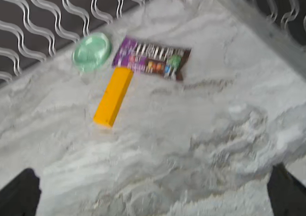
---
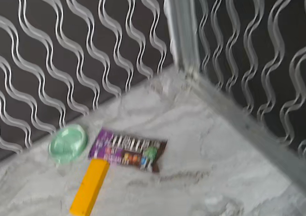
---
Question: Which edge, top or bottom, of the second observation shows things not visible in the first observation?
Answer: top

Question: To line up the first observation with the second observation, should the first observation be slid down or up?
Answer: down

